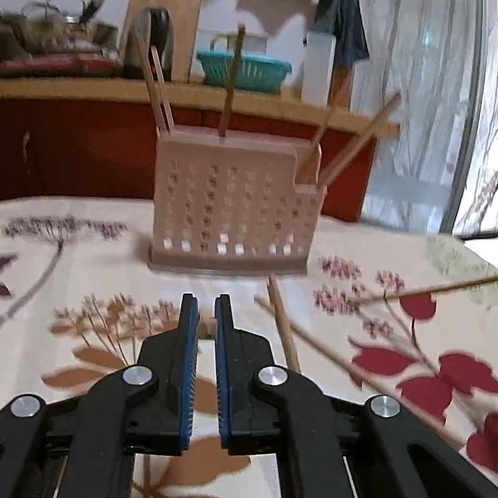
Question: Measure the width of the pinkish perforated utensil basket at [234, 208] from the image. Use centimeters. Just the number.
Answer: 17.7

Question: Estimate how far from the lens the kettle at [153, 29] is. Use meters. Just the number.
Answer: 0.890

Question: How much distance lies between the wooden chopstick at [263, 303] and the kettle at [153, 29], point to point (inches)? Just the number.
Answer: 33.1

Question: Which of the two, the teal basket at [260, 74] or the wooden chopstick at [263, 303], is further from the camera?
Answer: teal basket

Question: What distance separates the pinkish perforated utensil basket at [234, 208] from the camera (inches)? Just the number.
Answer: 14.2

